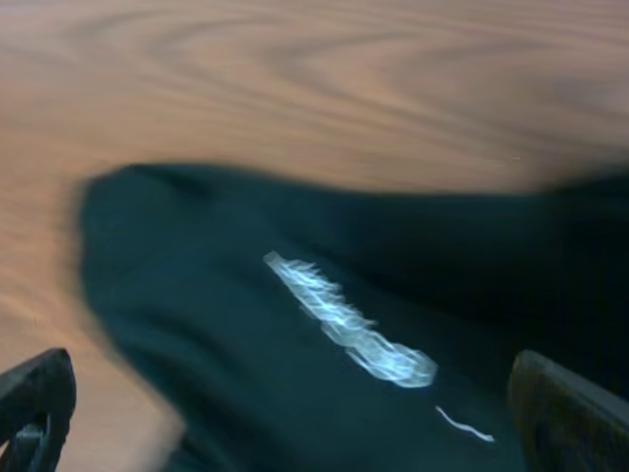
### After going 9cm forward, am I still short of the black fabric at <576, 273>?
yes

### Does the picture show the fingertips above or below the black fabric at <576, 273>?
below

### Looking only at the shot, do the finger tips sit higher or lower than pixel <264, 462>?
higher

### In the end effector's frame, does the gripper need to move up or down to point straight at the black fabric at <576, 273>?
down

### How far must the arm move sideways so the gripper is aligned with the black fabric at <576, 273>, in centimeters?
right by 16.0cm

